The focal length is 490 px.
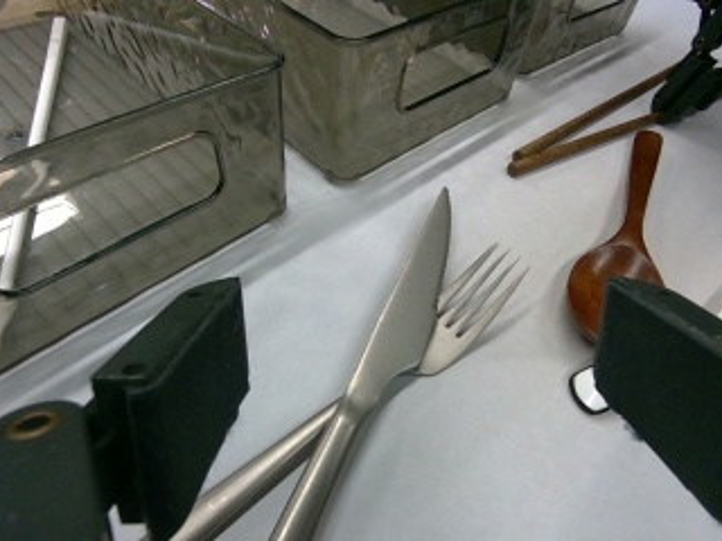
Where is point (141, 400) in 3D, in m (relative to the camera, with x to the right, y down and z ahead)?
(-0.028, 0.017, 0.064)

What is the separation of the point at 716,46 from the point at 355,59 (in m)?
0.239

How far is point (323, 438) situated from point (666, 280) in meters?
0.179

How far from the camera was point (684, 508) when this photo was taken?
16.1 centimetres

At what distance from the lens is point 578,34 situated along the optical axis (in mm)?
349

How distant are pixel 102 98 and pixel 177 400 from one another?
26.9 centimetres

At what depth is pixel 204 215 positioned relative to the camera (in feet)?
0.650

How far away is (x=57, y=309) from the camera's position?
0.175 m

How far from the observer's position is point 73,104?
276 millimetres

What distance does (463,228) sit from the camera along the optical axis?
23.9 centimetres

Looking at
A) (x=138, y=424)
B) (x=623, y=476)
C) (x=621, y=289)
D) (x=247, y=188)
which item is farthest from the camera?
(x=247, y=188)

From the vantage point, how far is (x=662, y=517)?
0.521 ft

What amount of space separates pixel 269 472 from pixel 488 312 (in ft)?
0.345

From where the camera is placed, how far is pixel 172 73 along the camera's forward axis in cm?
25.7

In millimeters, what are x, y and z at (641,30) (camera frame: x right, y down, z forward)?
(243, -208, 409)

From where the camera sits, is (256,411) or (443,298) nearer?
(256,411)

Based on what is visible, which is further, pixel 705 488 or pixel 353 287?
pixel 353 287

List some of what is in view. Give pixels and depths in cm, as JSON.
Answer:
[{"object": "steel knife", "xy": [414, 305], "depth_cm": 19.6}]
